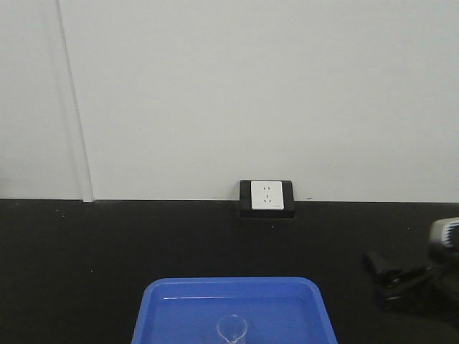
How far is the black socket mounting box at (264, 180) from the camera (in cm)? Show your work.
Edge pixels: (239, 180), (290, 179)
Physical span ≈ 14.3 cm
Apparent span = √((290 - 239)² + (180 - 179)²) = 51 px
Focal length ≈ 350 px
Depth = focal length · physical span / apparent span = 350 · 14.3 / 51 = 98.1 cm
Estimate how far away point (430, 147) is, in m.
0.955
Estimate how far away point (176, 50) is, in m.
0.856
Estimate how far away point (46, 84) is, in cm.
89.5
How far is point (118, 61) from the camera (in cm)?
87.3
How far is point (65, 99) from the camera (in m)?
0.912
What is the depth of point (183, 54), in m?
0.858
